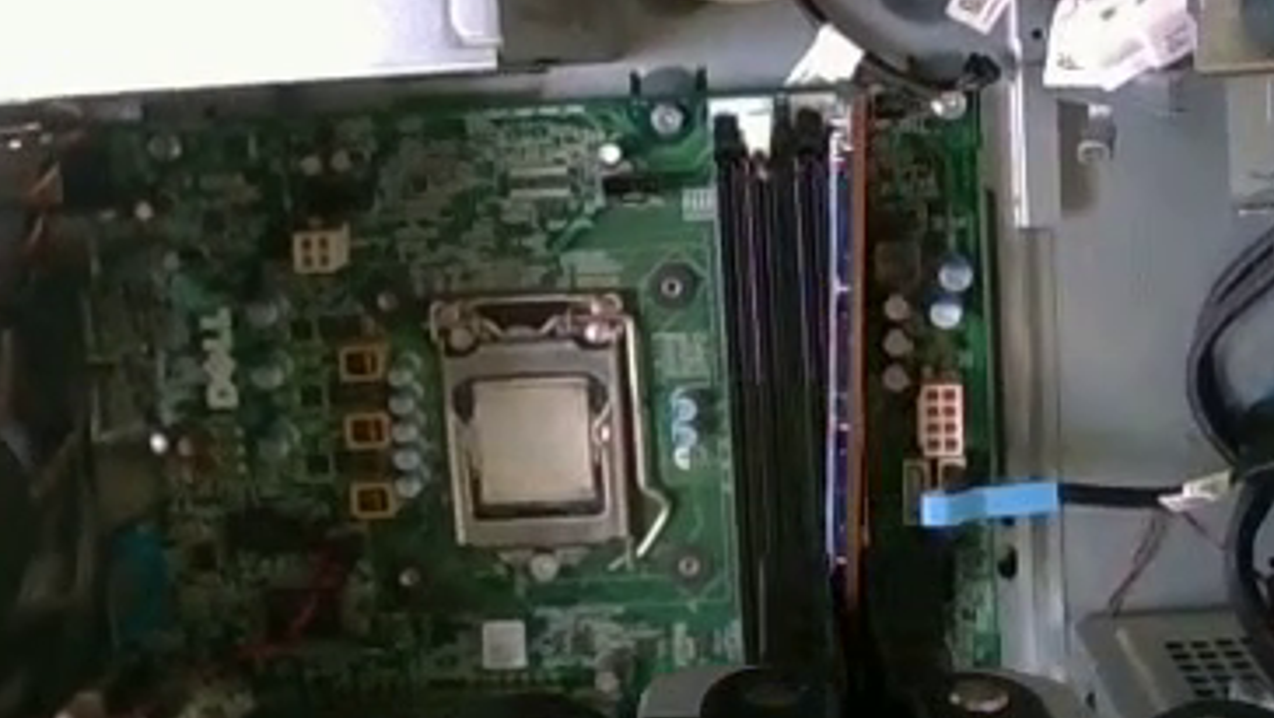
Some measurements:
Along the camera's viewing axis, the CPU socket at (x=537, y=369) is 35.9 centimeters out.
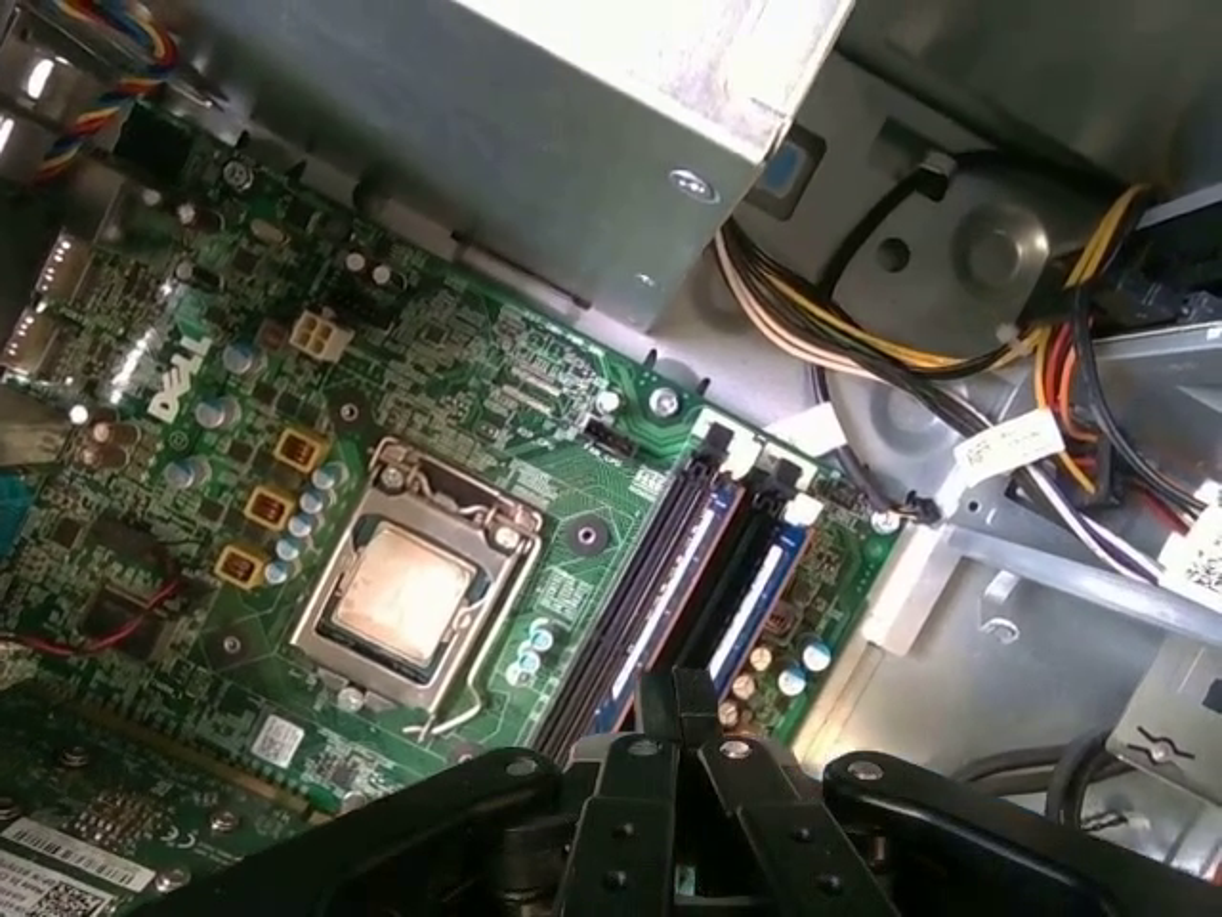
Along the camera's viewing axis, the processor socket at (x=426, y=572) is 20.9 centimeters out.
